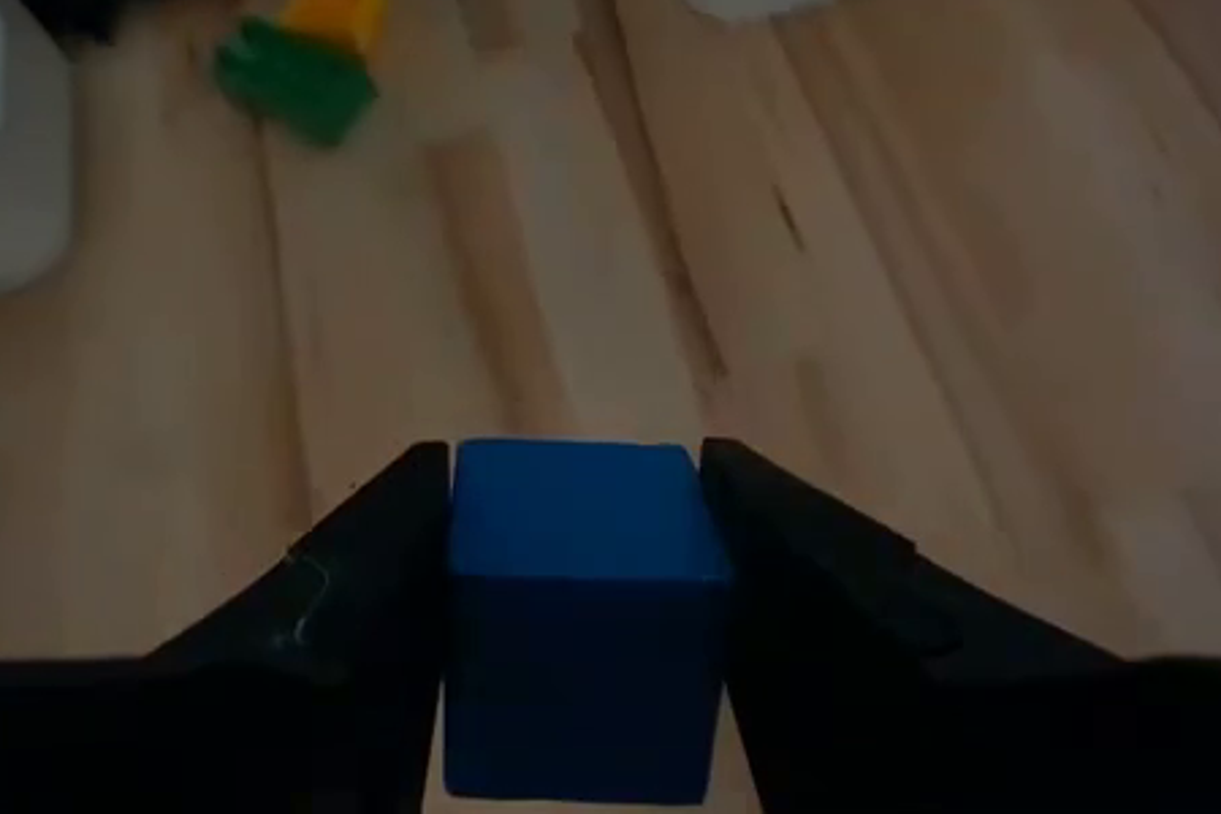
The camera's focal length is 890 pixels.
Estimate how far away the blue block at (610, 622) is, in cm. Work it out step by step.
Physical span ≈ 2.6 cm
Endpoints: (452, 617), (723, 626)
Apparent span = √((723 - 452)² + (626 - 617)²) = 271 px
Depth = focal length · physical span / apparent span = 890 · 2.6 / 271 = 8.5 cm
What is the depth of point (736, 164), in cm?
31.3
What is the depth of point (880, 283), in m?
0.286
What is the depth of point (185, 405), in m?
0.329
